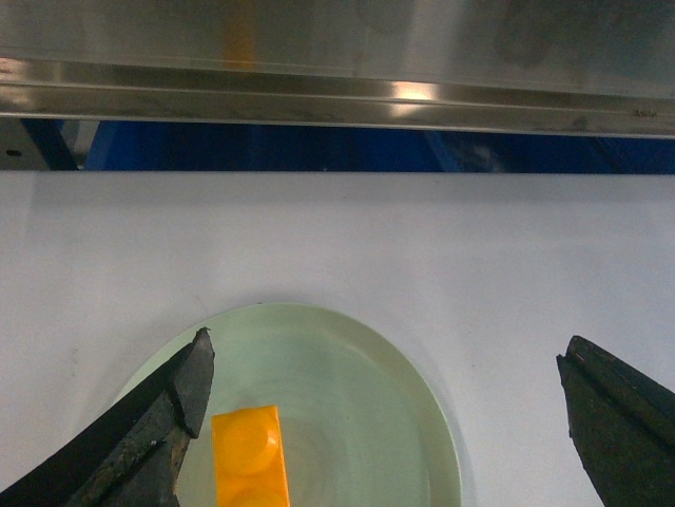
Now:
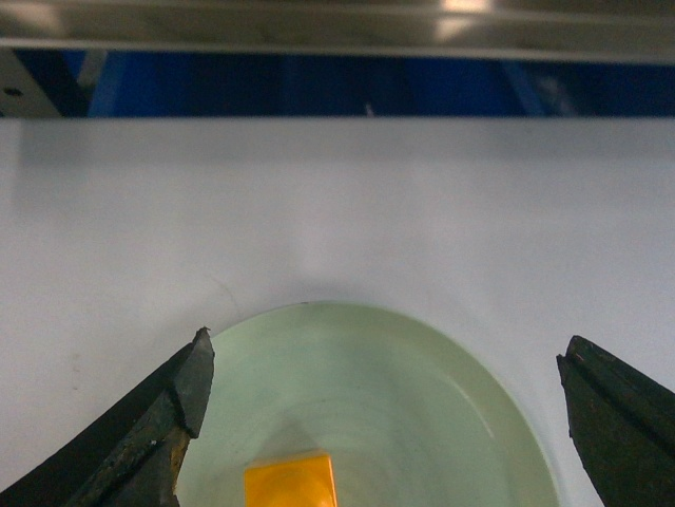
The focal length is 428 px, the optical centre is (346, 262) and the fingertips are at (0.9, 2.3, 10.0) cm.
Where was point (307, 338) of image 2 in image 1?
[262, 333]
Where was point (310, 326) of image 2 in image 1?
[264, 324]
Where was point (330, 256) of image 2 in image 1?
[282, 272]
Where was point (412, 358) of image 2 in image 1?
[346, 348]
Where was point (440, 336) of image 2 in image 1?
[366, 327]
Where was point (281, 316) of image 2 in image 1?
[241, 316]
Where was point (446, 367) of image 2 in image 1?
[372, 353]
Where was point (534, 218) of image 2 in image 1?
[443, 244]
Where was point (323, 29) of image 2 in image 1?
[278, 108]
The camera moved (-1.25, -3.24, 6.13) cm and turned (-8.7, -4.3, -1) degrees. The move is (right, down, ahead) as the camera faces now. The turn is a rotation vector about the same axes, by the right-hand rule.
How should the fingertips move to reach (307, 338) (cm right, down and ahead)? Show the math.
In image 1: (262, 333)
Lens distortion: small
With the camera's turn undone = (262, 333) rotated by (8.7, 4.3, 1) degrees = (295, 266)
Parallax in y = 266 − 338 = -72 px
Pixels from centre = 266 − 262 = 4 px
Depth = (focal length × move down − pixels from centre × move ahead) ÷ parallax = (428 × (-3.24) − 4 × 6.13) ÷ (-72) = (-1386.72 − 24.52) ÷ (-72) = -1411.24 ÷ (-72) = 19.6 cm
Right of the camera = (x − centre x) × depth ÷ focal length = (307 − 346) × 19.6 ÷ 428 = -1.8 cm
Down from the camera = (y − centre y) × depth ÷ focal length = (338 − 262) × 19.6 ÷ 428 = 3.5 cm
From the fingertips = (right, down, depth) − fingertips = (-1.8, 3.5, 19.6) − (0.9, 2.3, 10.0) = (-2.7, 1.2, 9.6) cm
Would the fingertips close on that exact spot? no
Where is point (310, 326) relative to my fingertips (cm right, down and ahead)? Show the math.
In image 1: (264, 324)
Lens distortion: small
With the camera's turn undone = (264, 324) rotated by (8.7, 4.3, 1) degrees = (297, 257)
Parallax in y = 257 − 326 = -69 px
Pixels from centre = 257 − 262 = -5 px
Depth = (focal length × move down − pixels from centre × move ahead) ÷ parallax = (428 × (-3.24) − (-5) × 6.13) ÷ (-69) = (-1386.72 − (-30.65)) ÷ (-69) = -1356.07 ÷ (-69) = 19.7 cm
Right of the camera = (x − centre x) × depth ÷ focal length = (310 − 346) × 19.7 ÷ 428 = -1.7 cm
Down from the camera = (y − centre y) × depth ÷ focal length = (326 − 262) × 19.7 ÷ 428 = 2.9 cm
From the fingertips = (right, down, depth) − fingertips = (-1.7, 2.9, 19.7) − (0.9, 2.3, 10.0) = (-2.6, 0.6, 9.7) cm
Would the fingertips close on that exact spot? no
